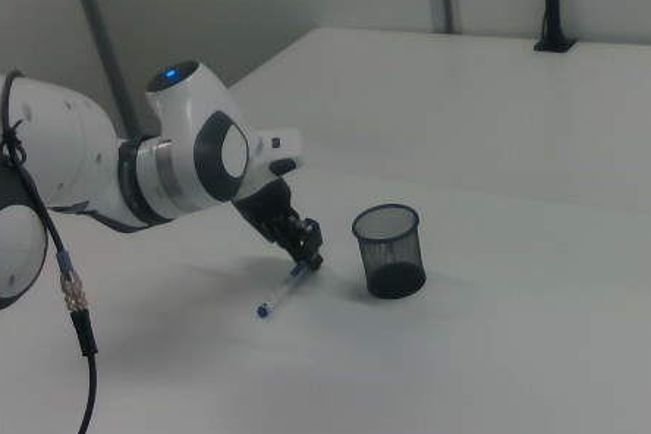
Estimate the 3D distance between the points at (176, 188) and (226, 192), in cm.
5.6
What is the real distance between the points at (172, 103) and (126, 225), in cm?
15.3
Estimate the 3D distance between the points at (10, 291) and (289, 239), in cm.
58.3
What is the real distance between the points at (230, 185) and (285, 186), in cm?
16.5
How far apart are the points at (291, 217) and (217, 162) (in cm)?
20.9
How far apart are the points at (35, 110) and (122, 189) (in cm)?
28.8
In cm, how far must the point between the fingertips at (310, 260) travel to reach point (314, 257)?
4.1
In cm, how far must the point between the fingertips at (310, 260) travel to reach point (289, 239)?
8.1
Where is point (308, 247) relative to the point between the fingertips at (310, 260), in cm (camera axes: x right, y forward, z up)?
0.9, -8.3, 2.1
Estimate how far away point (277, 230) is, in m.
1.21
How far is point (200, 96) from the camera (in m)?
1.03
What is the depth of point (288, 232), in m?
1.21
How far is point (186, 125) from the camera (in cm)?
100.8
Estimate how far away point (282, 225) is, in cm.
120.3
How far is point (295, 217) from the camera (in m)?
1.20
